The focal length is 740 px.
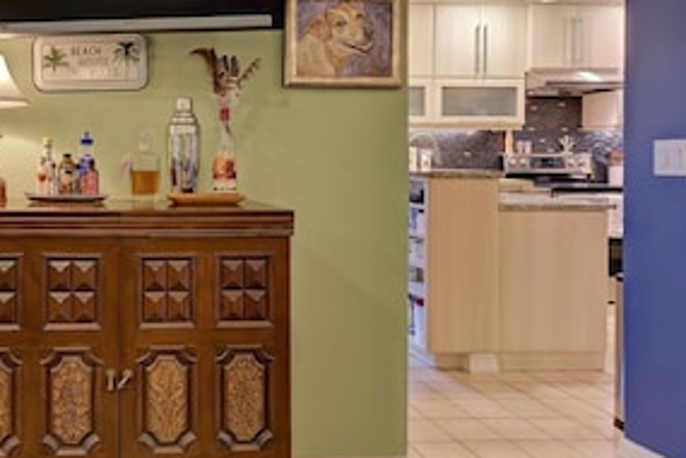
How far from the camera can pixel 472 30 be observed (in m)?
5.81

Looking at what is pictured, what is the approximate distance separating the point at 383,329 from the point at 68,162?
51.4 inches

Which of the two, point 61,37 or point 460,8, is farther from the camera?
point 460,8

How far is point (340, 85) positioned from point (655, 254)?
4.48 feet

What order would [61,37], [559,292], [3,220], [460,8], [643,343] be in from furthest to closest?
[460,8], [559,292], [643,343], [61,37], [3,220]

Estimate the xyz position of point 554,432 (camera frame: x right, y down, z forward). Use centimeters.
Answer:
(87, 85, 350)

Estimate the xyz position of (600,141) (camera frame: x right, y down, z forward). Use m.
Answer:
(2.09, -0.77, 6.60)

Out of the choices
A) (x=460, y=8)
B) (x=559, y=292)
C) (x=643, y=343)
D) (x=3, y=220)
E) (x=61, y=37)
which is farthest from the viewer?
(x=460, y=8)

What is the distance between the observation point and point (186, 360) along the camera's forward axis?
1975 millimetres

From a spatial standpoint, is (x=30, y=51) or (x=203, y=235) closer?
(x=203, y=235)

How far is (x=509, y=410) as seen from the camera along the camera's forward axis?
374 cm

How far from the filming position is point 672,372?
301 centimetres

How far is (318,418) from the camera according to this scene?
2.81m

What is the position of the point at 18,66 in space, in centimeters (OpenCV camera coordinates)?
(-117, -58, 247)

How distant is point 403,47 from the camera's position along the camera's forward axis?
271 cm

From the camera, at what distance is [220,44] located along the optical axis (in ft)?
8.52

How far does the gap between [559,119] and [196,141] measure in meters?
4.83

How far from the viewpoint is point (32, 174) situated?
8.25 ft

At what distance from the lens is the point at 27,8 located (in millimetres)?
2257

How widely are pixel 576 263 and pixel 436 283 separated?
0.76 meters

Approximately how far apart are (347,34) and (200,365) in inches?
52.0

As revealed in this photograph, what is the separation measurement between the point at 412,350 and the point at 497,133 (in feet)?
8.00

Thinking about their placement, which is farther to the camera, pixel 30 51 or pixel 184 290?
pixel 30 51
